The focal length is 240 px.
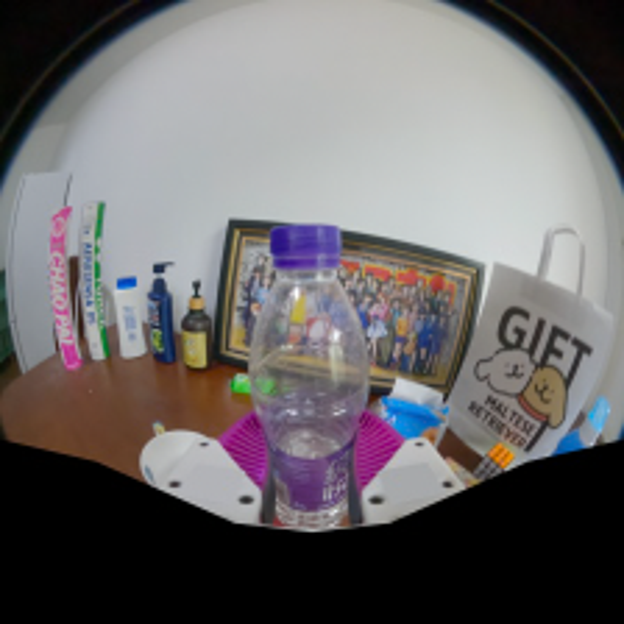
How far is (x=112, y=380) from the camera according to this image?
0.38 m

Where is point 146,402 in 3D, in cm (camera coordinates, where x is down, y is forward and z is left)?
(17.7, 36.1, 32.3)

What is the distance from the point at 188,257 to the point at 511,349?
0.78 m

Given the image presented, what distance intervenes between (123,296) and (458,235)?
0.81 m

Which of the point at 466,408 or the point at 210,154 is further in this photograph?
the point at 210,154

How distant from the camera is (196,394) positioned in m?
0.43

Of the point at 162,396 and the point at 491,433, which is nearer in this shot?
the point at 491,433

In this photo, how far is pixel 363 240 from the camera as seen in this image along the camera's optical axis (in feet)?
1.59

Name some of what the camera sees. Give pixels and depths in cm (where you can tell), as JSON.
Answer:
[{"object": "small amber bottle", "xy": [196, 335], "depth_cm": 47.5}, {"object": "white paper bag", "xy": [530, 369]}, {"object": "white wall", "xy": [307, 112], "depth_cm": 47.3}, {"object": "water bottle", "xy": [313, 377]}, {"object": "dark pump bottle", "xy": [162, 318], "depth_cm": 47.2}, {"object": "framed group photograph", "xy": [419, 302], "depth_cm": 50.4}]

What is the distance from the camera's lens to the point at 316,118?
476 mm

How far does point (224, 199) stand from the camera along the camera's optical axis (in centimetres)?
55.6

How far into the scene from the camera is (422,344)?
20.01 inches

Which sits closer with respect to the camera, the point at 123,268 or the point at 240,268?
the point at 240,268

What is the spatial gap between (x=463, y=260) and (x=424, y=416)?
339 mm

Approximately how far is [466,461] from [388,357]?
0.965 feet

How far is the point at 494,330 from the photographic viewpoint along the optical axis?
1.156ft

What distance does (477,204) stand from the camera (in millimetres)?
472

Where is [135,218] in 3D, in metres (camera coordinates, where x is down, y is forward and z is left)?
(-0.306, 0.599, 0.594)
